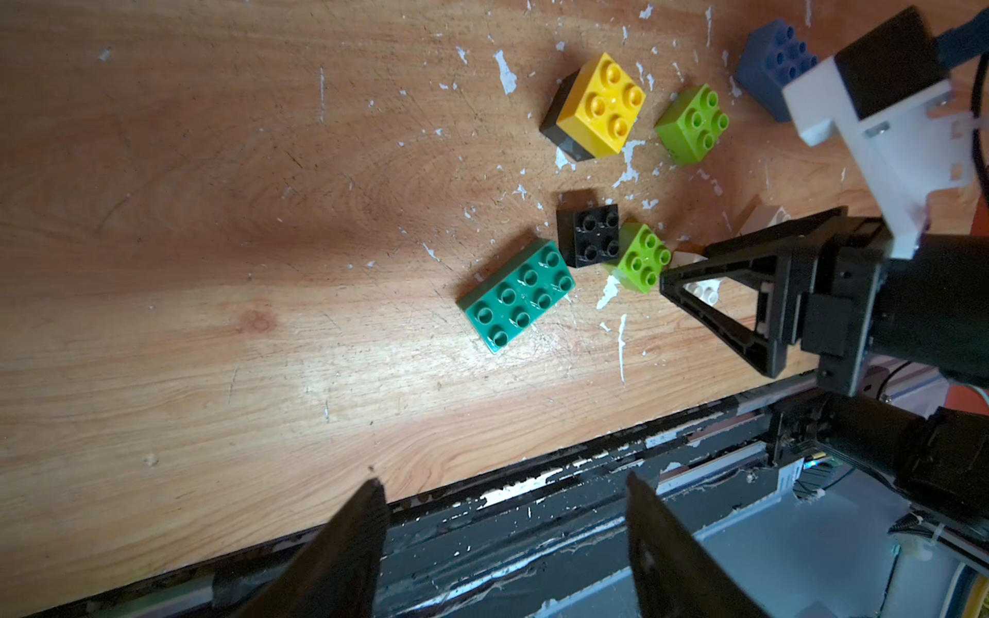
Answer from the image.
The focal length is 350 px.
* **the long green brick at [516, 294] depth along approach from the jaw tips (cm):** 11
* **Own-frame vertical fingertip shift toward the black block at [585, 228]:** up
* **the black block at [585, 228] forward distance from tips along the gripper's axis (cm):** 14
